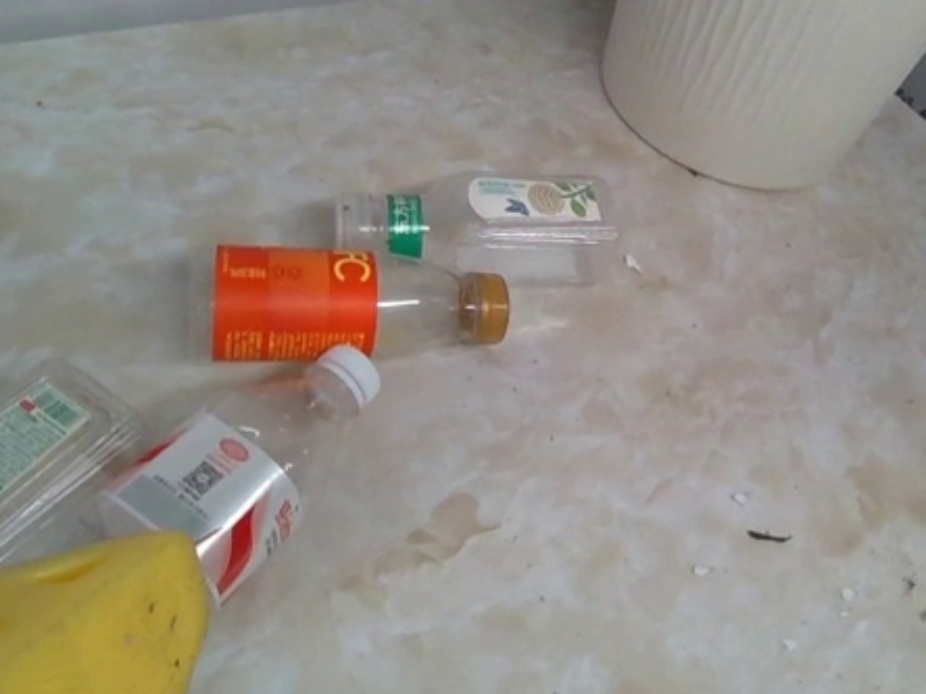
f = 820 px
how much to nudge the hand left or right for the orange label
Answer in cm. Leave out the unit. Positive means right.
-14.7
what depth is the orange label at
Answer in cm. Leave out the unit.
38.9
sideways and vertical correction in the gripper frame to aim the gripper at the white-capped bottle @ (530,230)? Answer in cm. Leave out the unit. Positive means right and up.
(-3.7, -10.9)
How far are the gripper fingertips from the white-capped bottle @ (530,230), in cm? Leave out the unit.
38.4
